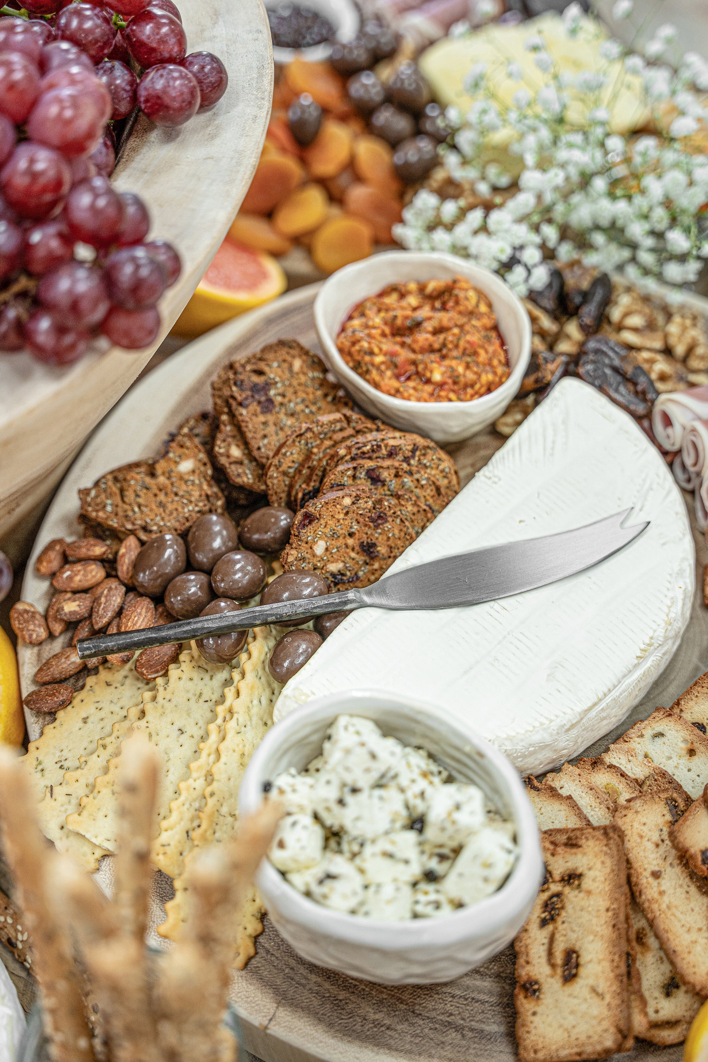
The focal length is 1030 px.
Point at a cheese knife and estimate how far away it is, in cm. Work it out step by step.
Position in the image: (412, 585)
Edge pixels: (81, 653), (645, 526)
Size in the image = sqrt((645 - 81)^2 + (653 - 526)^2) = 578 px
Physical size: about 22.4 cm
Depth = focal length * physical size / size in the image = 1030 * 22.4 / 578 = 39.9 cm
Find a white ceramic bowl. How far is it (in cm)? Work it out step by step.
Position in the image: (415, 935)
Edge pixels: (339, 695), (447, 979)
Size in the image = sqrt((447 - 339)^2 + (979 - 695)^2) = 304 px
Physical size: about 8.9 cm
Depth = focal length * physical size / size in the image = 1030 * 8.9 / 304 = 30.2 cm
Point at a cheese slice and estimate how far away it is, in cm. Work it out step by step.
Position in the image: (541, 631)
Edge pixels: (280, 717), (662, 459)
Size in the image = sqrt((662 - 280)^2 + (717 - 459)^2) = 461 px
Physical size: about 17.8 cm
Depth = focal length * physical size / size in the image = 1030 * 17.8 / 461 = 39.8 cm
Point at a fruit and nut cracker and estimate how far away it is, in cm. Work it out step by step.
Position in the image: (156, 493)
Edge pixels: (83, 513), (211, 476)
Size in the image = sqrt((211 - 83)^2 + (513 - 476)^2) = 133 px
Physical size: about 5.6 cm
Depth = focal length * physical size / size in the image = 1030 * 5.6 / 133 = 43.4 cm
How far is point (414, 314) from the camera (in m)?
0.474
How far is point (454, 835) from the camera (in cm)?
30.6
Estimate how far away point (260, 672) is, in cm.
39.5
